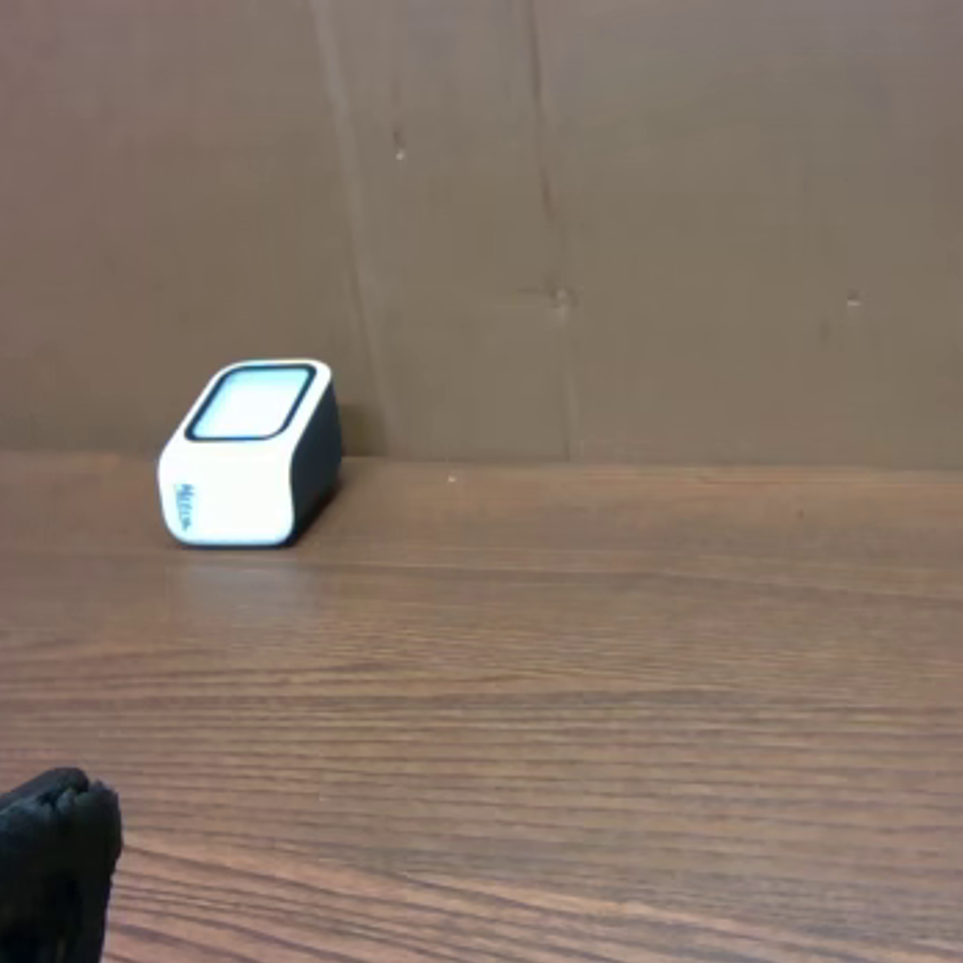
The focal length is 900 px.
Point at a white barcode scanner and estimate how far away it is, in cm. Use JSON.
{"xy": [249, 455], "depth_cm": 55.0}
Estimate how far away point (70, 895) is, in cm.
8.8
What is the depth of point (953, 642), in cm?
42.4
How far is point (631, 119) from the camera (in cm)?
55.0
